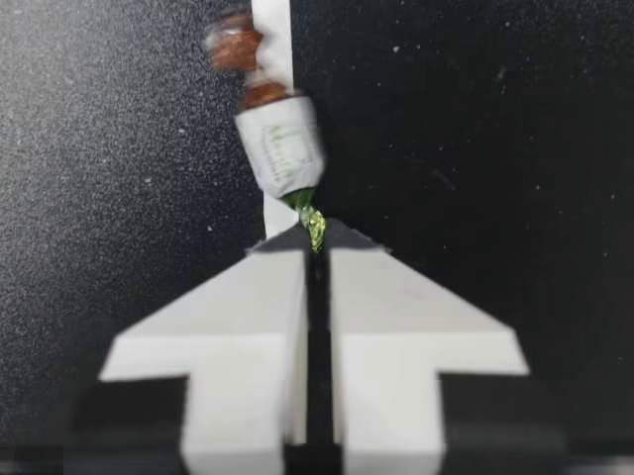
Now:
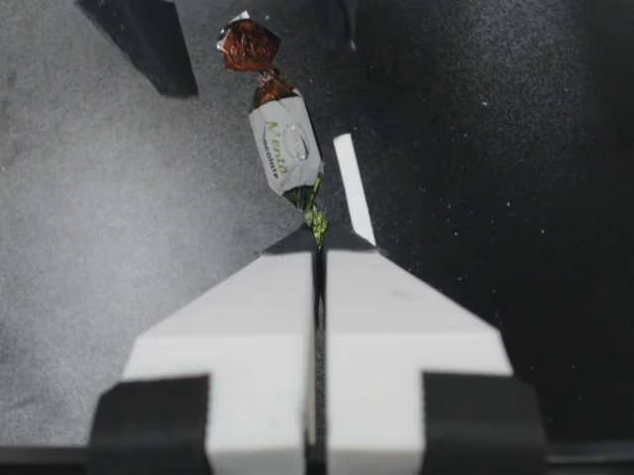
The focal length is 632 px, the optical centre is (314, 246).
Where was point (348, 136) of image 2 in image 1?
out of view
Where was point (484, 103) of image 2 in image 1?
out of view
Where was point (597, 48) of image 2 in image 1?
out of view
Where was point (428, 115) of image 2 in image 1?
out of view
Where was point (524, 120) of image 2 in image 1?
out of view
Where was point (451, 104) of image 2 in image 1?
out of view
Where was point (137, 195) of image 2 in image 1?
out of view
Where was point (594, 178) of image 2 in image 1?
out of view
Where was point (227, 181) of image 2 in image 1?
out of view
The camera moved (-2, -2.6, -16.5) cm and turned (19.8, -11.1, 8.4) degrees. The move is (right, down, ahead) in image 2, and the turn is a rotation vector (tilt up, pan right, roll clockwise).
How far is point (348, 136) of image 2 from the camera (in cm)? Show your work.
In image 1: out of view, so can't triangulate
Depth by eye ≈ 33.3 cm
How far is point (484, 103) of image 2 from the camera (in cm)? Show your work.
In image 1: out of view, so can't triangulate
Depth by eye ≈ 32.2 cm
